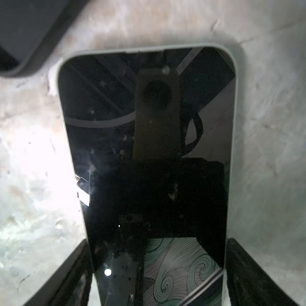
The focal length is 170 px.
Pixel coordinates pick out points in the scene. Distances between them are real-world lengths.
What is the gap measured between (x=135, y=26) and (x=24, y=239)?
0.398 ft

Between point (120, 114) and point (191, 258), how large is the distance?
3.08 inches

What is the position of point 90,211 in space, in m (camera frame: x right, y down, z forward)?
(-0.031, 0.028, 0.089)

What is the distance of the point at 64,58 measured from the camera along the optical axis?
76 millimetres

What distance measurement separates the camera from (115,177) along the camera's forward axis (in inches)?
3.29

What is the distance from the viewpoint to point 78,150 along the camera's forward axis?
83mm

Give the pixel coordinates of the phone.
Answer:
[145,132]

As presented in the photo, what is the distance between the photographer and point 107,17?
7.2cm

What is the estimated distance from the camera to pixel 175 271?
94 mm

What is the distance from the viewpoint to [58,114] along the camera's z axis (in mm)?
83

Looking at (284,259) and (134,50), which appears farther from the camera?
(284,259)

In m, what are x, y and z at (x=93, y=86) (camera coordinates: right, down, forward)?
(-0.026, -0.027, 0.075)

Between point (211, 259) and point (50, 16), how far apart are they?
12.2 centimetres

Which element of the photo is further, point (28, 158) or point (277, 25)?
point (28, 158)

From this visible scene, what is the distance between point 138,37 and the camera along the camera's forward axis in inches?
2.87

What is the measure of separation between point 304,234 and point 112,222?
10.6 centimetres

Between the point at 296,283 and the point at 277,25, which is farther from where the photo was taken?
the point at 296,283

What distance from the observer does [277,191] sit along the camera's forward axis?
0.289 ft
